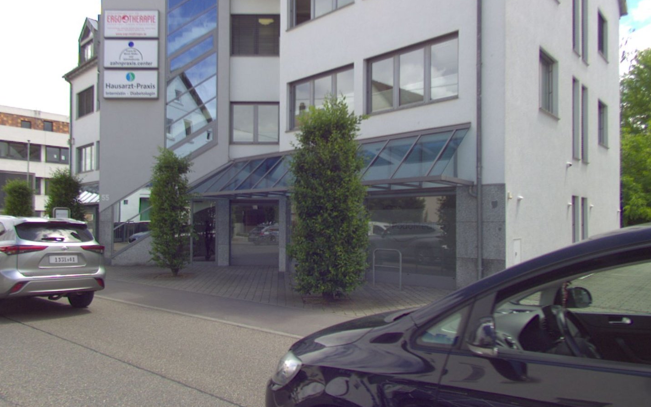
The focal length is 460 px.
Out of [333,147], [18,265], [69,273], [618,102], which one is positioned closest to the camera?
[18,265]

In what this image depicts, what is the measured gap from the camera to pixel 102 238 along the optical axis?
7.61m

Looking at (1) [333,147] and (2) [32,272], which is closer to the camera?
(2) [32,272]

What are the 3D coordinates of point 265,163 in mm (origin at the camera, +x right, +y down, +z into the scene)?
(-2012, -1276, 15026)

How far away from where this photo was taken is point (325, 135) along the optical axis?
362 inches

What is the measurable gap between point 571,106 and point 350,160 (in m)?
8.88

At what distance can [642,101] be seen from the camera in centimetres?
3553

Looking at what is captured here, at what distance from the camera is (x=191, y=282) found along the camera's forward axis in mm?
12031

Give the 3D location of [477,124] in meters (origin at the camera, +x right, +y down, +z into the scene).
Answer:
(3.39, -1.73, 10.81)

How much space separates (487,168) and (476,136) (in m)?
0.75

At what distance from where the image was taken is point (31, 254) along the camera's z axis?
6563 mm

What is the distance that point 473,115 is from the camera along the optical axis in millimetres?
10838

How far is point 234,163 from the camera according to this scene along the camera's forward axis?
16.2 metres

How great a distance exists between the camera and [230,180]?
14.9 meters

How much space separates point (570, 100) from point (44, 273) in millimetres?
14598

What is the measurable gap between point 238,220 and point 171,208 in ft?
18.6

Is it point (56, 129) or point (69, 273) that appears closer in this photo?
point (69, 273)

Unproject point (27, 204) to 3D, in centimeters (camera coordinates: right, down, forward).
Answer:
(-1604, 5, 2305)

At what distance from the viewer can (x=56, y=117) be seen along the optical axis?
5210cm

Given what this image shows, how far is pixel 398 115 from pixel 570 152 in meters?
5.86

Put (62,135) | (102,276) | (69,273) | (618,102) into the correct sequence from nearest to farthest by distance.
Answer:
(69,273)
(102,276)
(618,102)
(62,135)

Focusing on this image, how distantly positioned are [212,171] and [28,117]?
45927 millimetres
